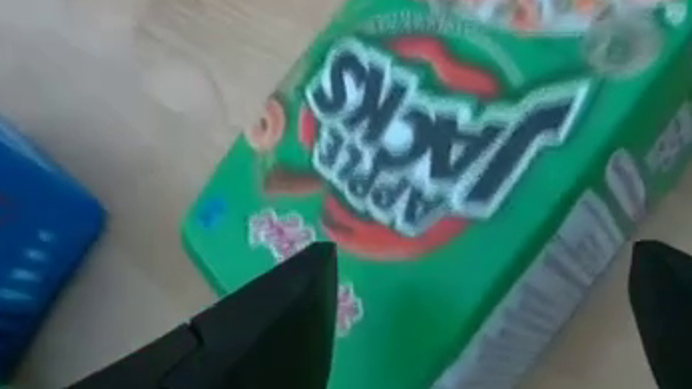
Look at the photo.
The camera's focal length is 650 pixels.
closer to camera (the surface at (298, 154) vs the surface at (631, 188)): the surface at (631, 188)
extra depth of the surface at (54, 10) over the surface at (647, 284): 22.0 centimetres
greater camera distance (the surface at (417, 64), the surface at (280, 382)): the surface at (417, 64)
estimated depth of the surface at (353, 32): 13.9 centimetres
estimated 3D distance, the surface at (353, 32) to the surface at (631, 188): 6.6 centimetres
